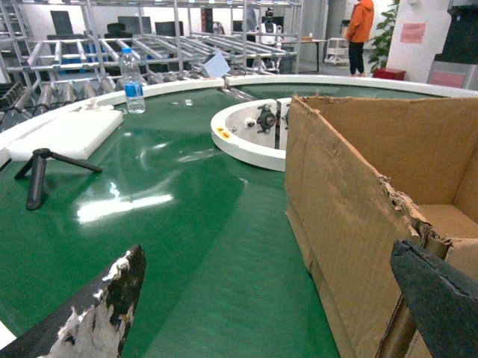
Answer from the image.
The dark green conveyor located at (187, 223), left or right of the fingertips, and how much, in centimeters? I'd say 10.2 centimeters to the left.
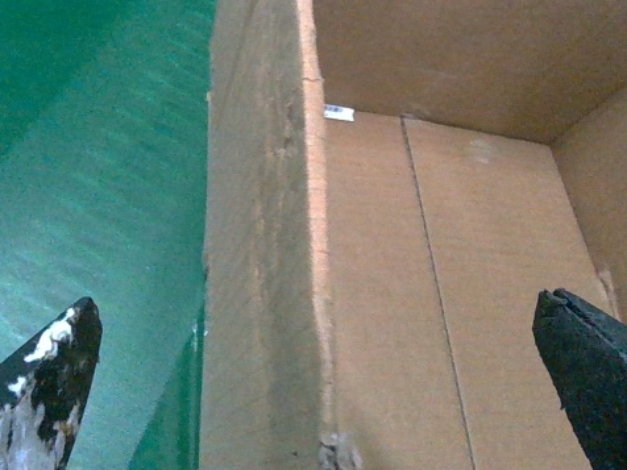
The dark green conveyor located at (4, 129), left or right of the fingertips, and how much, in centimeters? I'd say 18.4 centimeters to the left.
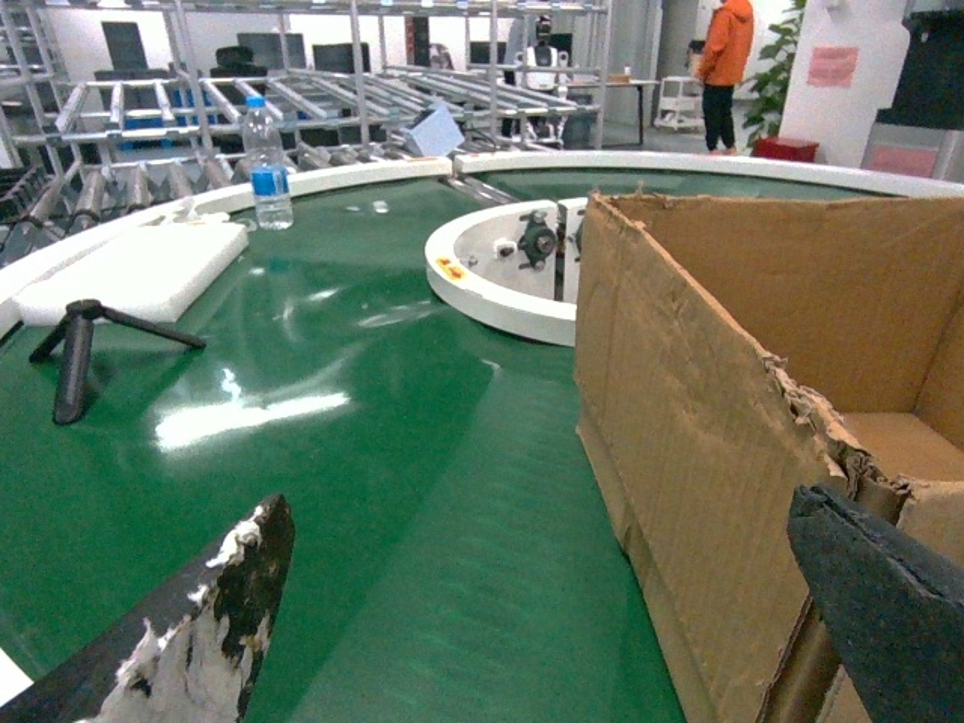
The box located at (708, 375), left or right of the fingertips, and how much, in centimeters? I'd say 7.8 centimeters to the right.
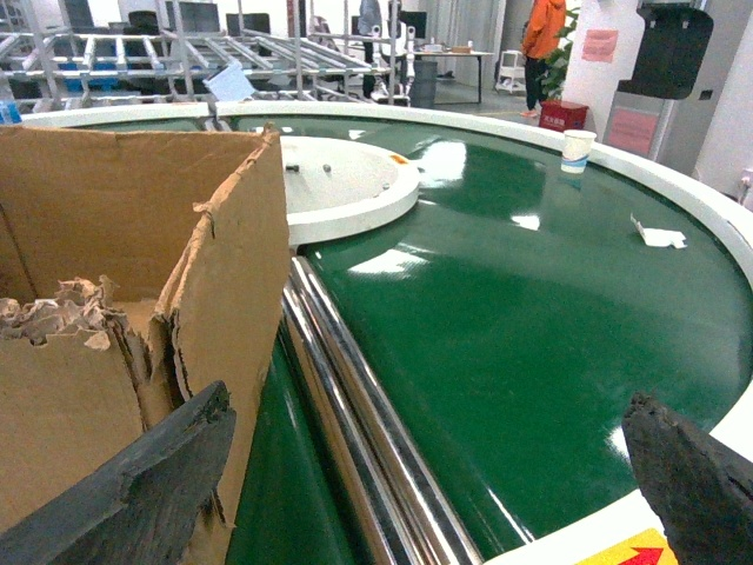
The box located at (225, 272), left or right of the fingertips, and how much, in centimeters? I'd say 9.9 centimeters to the left.
